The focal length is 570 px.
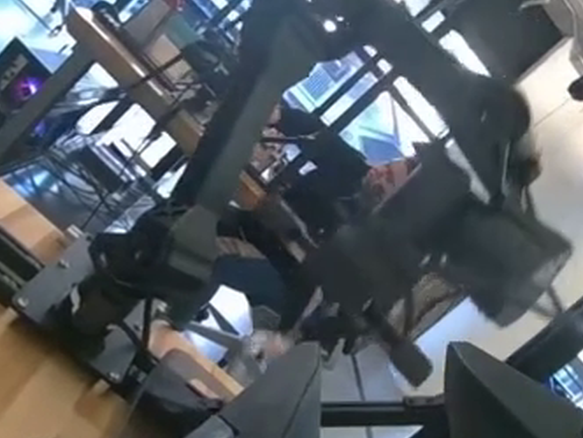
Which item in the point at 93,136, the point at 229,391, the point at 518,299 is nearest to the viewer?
the point at 518,299

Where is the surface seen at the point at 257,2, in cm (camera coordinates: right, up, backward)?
(-3.1, 20.6, -56.5)

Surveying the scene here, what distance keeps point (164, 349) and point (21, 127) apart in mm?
1462

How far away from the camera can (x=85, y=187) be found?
2645mm

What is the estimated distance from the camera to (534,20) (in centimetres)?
433.4

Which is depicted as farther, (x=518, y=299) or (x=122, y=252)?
(x=122, y=252)

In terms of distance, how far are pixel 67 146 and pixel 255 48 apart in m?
2.346

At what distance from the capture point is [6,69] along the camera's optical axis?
90.24 inches

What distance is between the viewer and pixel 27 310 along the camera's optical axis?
538mm

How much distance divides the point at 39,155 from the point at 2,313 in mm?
2108

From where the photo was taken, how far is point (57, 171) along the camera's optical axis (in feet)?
8.439

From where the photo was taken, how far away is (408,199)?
419mm

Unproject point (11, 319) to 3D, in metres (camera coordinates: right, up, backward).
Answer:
(-0.259, -0.094, -0.544)

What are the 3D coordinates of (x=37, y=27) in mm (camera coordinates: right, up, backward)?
(-1675, 1264, -4017)

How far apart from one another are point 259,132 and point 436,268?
23.7 cm

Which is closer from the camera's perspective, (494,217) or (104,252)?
(494,217)

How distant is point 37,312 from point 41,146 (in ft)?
6.921

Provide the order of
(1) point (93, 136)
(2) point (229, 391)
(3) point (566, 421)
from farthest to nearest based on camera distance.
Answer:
(1) point (93, 136), (2) point (229, 391), (3) point (566, 421)

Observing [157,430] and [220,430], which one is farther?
[157,430]

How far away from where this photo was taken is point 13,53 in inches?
90.56

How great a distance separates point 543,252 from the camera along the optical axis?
372 mm

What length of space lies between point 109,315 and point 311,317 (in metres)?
0.229

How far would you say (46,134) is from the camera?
8.117 ft
